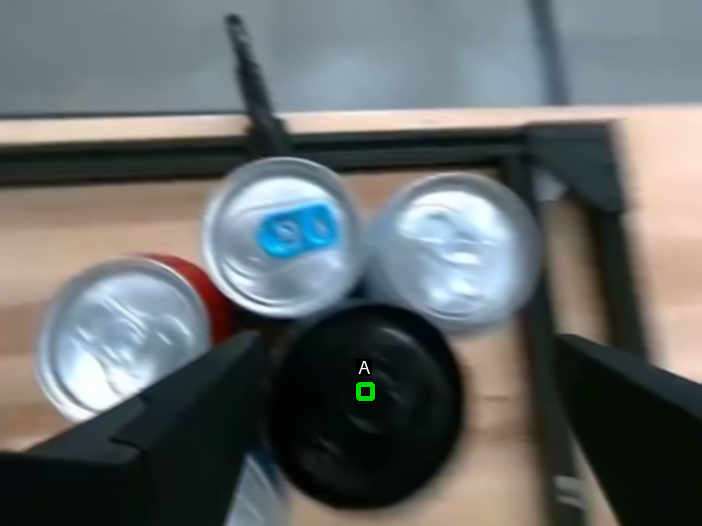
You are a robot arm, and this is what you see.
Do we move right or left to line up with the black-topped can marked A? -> Left.
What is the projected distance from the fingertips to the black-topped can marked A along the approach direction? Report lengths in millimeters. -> About 13 mm.
